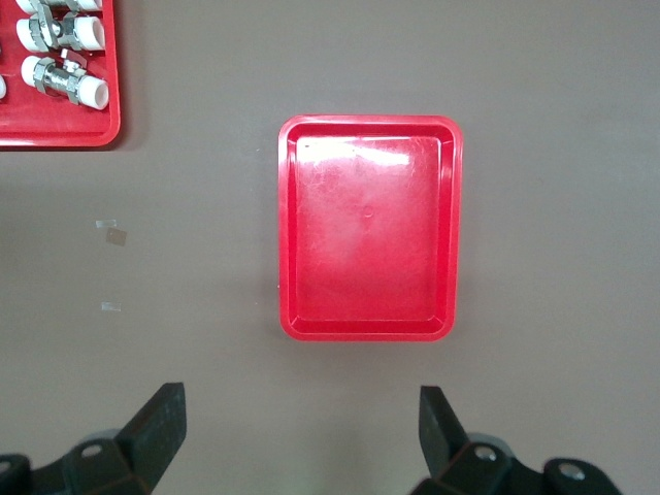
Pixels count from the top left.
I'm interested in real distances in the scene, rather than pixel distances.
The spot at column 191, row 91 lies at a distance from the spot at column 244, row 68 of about 86 mm.
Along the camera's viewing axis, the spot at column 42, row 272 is 619 mm out.
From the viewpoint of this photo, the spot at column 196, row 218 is 609 mm away.
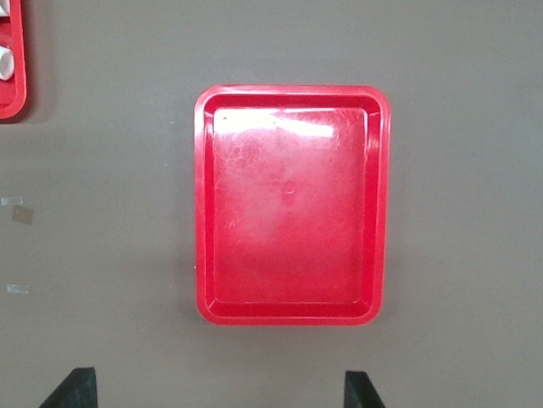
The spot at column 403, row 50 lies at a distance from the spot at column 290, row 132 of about 191 mm.
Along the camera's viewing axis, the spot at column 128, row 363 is 616 mm out.
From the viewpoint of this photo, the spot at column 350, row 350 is 630 mm away.
